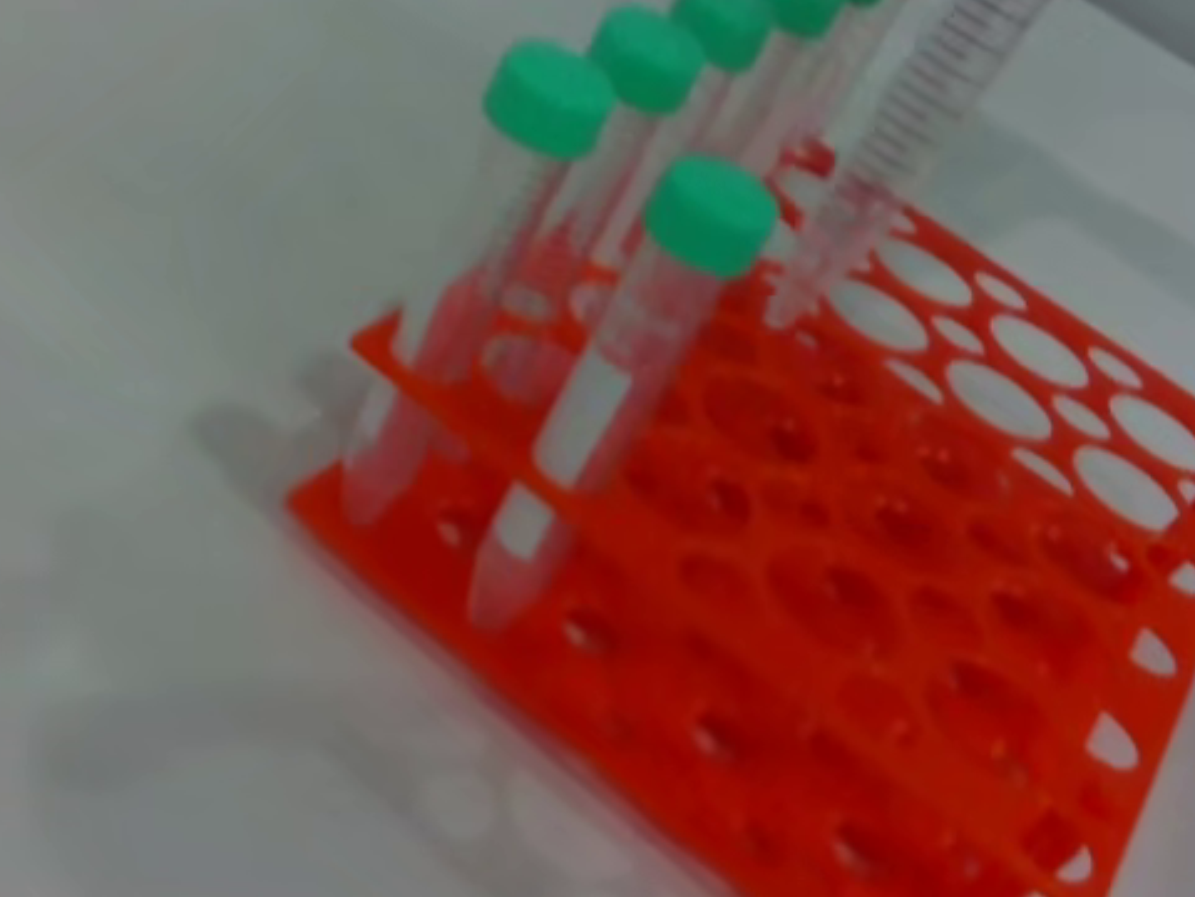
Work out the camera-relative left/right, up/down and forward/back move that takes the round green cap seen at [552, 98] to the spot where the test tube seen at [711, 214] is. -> Right: 2.4 centimeters, then down: 2.0 centimeters, then back: 0.9 centimeters
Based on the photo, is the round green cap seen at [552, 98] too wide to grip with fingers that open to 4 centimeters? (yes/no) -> No
